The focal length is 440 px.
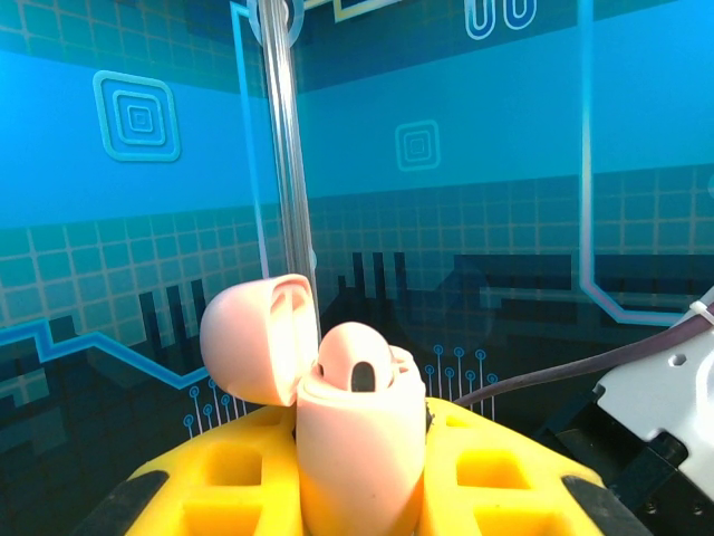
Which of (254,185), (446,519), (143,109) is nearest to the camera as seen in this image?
(446,519)

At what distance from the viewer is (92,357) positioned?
54.8 cm

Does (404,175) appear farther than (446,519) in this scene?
Yes

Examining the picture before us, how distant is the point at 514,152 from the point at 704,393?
51.3 centimetres

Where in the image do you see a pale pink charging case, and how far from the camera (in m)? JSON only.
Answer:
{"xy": [355, 447], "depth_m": 0.064}

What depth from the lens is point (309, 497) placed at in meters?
0.066

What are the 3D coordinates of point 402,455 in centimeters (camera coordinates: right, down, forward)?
(0.7, 2.7, 6.3)

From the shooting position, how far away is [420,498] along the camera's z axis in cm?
6.5

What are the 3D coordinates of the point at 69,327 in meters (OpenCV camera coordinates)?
(-0.351, 0.074, 0.526)

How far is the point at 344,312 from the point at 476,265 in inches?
10.99

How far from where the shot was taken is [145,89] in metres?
0.607

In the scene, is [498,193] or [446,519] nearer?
[446,519]

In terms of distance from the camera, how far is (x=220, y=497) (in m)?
0.061

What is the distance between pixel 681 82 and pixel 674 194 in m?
0.133

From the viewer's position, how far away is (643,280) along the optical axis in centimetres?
57.0

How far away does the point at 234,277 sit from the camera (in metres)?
0.744

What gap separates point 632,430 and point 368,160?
24.93 inches

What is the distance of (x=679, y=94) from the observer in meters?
0.515
